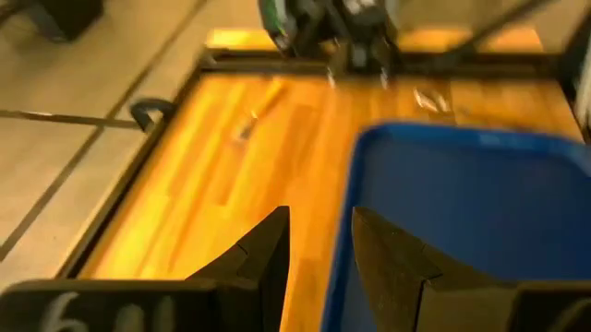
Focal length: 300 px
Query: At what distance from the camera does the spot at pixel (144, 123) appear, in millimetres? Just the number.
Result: 636
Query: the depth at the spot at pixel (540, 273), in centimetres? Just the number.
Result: 36.0
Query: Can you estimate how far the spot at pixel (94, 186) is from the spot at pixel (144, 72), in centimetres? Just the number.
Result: 113.8
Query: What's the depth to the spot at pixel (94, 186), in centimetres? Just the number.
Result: 169.3
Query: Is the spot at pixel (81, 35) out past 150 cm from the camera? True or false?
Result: True.
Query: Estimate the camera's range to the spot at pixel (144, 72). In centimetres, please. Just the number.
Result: 240.5
